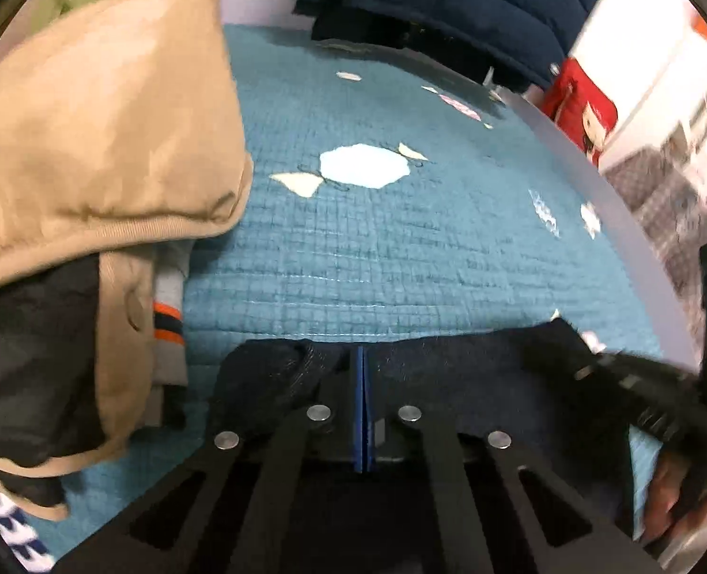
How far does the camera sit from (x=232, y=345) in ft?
0.42

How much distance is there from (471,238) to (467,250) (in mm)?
19

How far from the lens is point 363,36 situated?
50.6cm

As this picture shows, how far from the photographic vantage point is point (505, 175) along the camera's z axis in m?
0.35

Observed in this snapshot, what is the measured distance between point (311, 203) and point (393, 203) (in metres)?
0.07

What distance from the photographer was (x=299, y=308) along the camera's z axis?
0.15 metres

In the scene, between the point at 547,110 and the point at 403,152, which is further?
the point at 547,110

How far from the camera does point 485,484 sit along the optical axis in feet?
0.18

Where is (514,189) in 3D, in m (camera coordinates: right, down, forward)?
(0.221, -0.135, 0.341)

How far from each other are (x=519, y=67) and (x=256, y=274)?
2.122 feet

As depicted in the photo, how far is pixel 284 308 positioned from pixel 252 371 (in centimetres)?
3.8

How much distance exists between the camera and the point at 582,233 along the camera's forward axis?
1.213 feet

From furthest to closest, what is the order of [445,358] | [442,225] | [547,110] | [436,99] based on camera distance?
[547,110] > [436,99] > [442,225] > [445,358]

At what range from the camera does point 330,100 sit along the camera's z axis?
0.983ft

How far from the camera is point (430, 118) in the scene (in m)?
0.38

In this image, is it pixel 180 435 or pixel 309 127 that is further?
pixel 309 127

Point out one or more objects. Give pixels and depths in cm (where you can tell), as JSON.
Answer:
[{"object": "dark navy garment", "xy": [452, 362], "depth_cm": 15.9}, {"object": "red bag", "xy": [580, 103]}, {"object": "teal quilted bedspread", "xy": [380, 257], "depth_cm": 18.6}]

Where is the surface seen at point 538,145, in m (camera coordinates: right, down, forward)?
(0.463, -0.357, 0.561)
